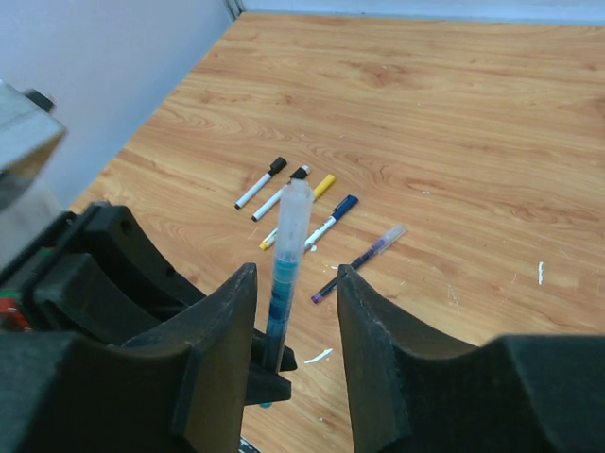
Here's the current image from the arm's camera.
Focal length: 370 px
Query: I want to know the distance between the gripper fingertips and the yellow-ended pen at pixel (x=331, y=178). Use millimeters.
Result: 378 millimeters
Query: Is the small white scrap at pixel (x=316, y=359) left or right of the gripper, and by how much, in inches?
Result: right by 0.9 inches
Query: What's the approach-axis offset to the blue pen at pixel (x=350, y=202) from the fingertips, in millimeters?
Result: 253 millimeters
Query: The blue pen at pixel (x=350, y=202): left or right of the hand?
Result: right
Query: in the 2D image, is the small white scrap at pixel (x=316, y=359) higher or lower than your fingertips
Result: lower
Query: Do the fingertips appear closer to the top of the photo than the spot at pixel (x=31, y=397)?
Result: yes
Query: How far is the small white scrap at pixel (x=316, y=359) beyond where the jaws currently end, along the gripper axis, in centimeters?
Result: 6.6 centimeters
